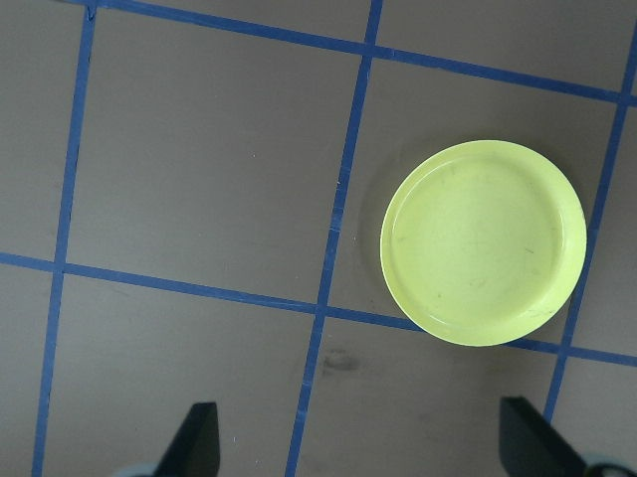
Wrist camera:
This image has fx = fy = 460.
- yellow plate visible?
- Yes
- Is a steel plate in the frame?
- No
